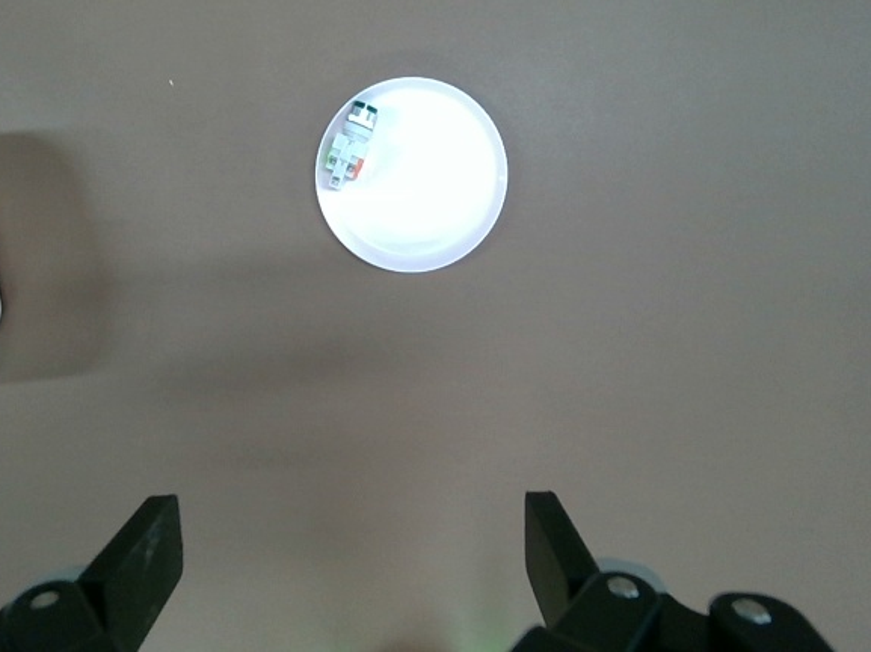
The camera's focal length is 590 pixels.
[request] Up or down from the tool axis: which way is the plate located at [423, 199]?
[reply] up
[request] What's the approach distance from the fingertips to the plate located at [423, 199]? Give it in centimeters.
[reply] 43.2
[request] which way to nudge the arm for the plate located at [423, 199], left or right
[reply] right
